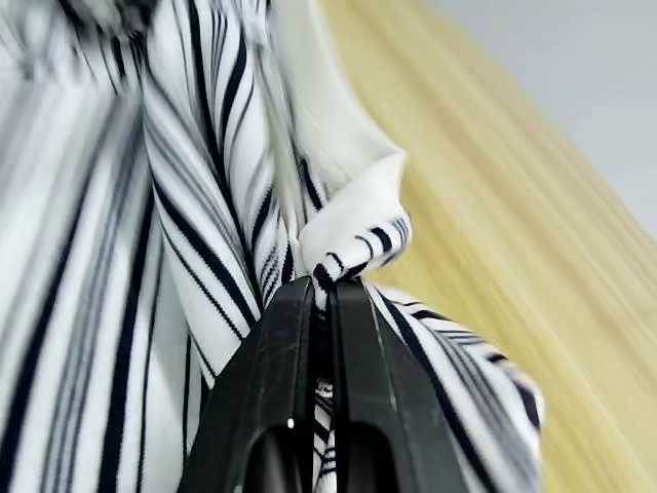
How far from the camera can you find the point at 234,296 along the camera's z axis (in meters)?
0.103

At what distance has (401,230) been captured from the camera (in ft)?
0.341

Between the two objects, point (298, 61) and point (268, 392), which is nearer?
point (268, 392)

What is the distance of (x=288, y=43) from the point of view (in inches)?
6.09

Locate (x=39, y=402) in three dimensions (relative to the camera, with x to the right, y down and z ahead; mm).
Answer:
(-112, 53, 120)

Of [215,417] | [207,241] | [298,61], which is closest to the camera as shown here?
[215,417]

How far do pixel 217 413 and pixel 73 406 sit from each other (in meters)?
0.107

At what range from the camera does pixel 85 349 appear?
0.127 metres

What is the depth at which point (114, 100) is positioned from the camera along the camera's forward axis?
179mm

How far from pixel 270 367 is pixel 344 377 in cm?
1.4

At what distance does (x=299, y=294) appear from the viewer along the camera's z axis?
79 millimetres

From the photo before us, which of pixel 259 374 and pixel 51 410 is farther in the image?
pixel 51 410

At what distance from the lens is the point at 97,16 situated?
7.29 inches

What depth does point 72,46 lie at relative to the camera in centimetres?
18.1

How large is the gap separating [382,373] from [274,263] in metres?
0.059

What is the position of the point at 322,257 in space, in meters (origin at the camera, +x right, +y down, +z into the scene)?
(-0.001, -0.002, 0.090)

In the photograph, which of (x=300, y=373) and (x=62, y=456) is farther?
(x=62, y=456)

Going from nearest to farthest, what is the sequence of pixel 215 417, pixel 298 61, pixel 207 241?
pixel 215 417
pixel 207 241
pixel 298 61

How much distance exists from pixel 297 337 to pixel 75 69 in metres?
0.222

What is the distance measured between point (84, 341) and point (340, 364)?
122 mm

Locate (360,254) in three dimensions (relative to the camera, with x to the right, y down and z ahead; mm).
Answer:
(10, -3, 90)

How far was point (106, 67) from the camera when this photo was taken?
0.609 ft
